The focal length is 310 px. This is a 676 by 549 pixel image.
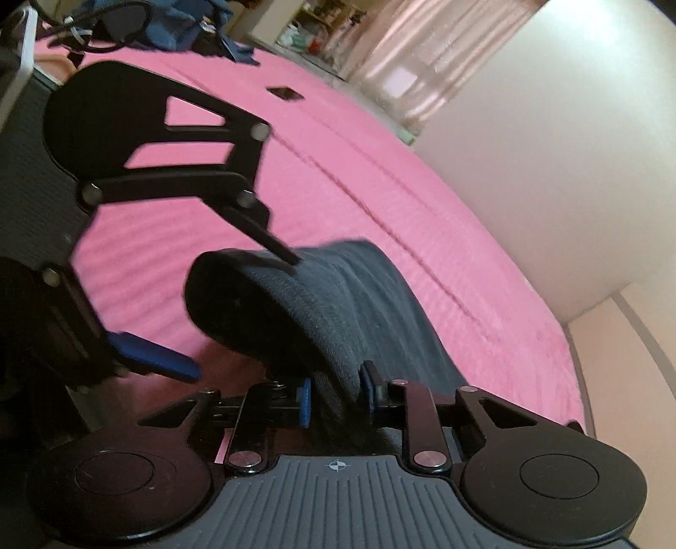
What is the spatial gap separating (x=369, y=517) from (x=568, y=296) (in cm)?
143.5

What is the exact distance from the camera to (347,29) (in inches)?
68.74

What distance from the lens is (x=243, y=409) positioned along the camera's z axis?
0.078 m

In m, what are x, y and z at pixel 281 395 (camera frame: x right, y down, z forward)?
(-0.018, 0.031, 0.091)

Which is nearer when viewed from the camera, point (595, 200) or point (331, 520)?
point (331, 520)

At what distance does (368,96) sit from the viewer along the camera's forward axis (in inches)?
75.73

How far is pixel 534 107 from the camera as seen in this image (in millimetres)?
899

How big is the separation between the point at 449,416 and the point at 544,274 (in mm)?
1331

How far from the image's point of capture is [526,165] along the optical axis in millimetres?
1010

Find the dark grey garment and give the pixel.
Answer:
(338, 304)

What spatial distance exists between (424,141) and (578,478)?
4.490ft

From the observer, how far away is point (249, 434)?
0.220ft

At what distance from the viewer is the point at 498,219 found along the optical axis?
1.148 meters

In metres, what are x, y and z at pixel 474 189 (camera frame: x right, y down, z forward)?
(0.550, -0.427, 1.156)

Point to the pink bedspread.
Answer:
(380, 178)

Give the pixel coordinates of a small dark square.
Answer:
(286, 94)

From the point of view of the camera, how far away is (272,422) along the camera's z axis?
0.255 feet

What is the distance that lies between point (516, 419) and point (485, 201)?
1.277m

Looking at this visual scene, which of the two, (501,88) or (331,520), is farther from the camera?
(501,88)

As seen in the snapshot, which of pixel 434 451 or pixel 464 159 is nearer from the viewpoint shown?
pixel 434 451
